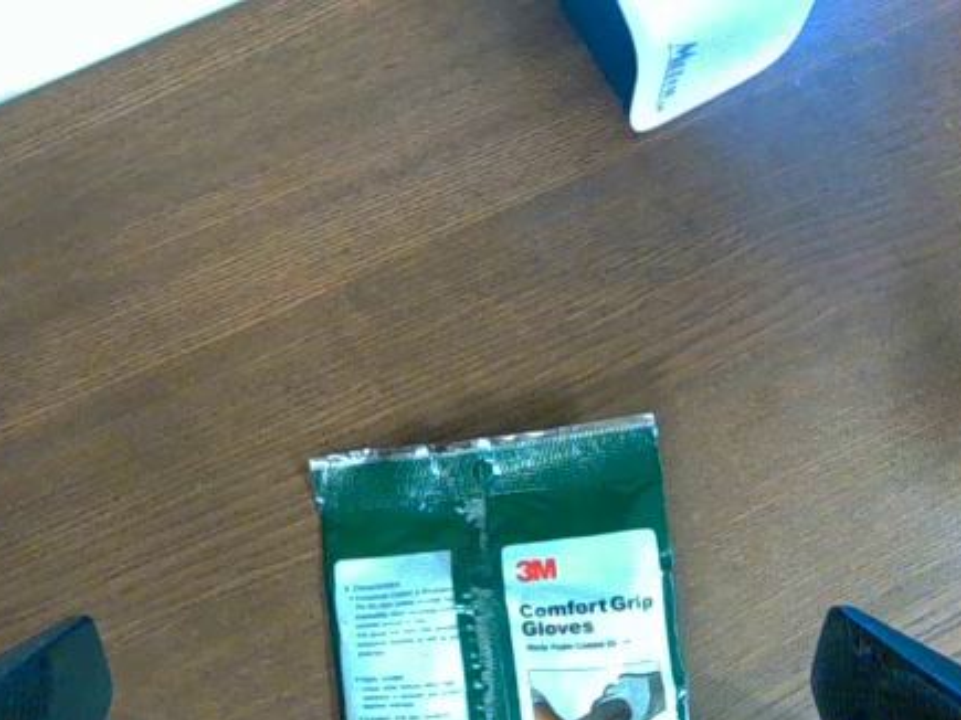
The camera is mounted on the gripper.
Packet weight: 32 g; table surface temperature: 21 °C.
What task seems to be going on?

The gripper seems to be lining up to pick up the green packet, though it isn't holding it yet.

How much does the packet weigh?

32 g

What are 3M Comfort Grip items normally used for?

They are gloves worn to protect the hands and improve grip while working.

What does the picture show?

A green packet lies on a brown wood-grain surface, with part of a white and dark blue object at the top and dark gripper tips at the lower corners.

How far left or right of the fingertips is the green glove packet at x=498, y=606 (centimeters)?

right 1.3

